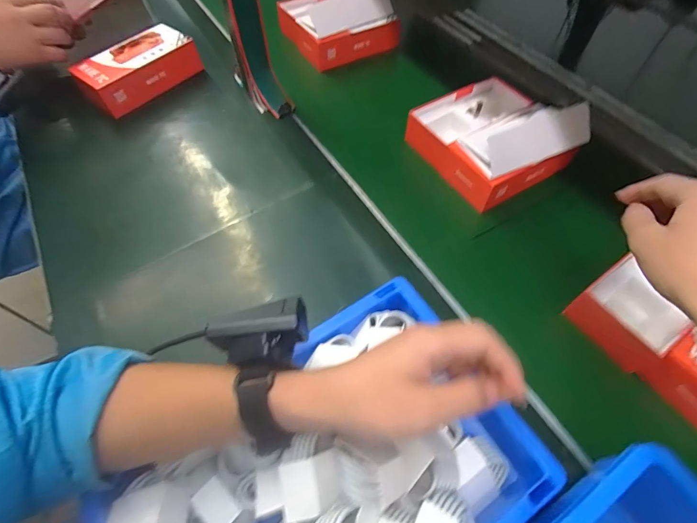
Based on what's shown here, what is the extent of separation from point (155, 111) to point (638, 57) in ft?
4.076

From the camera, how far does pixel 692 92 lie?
0.901 m

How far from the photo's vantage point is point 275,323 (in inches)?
10.87

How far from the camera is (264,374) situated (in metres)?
0.266

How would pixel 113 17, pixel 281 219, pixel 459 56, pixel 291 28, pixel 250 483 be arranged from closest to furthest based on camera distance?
pixel 250 483, pixel 281 219, pixel 291 28, pixel 459 56, pixel 113 17

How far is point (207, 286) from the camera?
19.05 inches

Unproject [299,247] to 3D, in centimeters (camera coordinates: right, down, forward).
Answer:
(-6.4, -2.0, 50.5)

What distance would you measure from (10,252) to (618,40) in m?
1.493

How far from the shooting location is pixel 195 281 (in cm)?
48.4

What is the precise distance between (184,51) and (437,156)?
49.1cm

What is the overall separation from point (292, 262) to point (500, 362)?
0.314 meters

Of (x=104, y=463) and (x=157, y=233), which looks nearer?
(x=104, y=463)

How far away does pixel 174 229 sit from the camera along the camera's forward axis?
0.520m

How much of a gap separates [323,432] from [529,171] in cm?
41.4

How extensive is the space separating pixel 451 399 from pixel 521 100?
20.09 inches

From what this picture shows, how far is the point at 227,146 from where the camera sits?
589 mm

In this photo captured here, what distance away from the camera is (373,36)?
70.0 centimetres

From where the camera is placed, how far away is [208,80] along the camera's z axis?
68.4 centimetres

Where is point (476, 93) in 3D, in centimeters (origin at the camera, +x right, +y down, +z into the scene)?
(20.8, -27.4, 59.4)

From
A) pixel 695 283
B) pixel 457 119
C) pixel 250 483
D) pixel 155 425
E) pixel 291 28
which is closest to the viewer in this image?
pixel 695 283

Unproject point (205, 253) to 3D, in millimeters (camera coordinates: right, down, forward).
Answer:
(-181, -11, 488)

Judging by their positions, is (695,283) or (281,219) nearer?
(695,283)
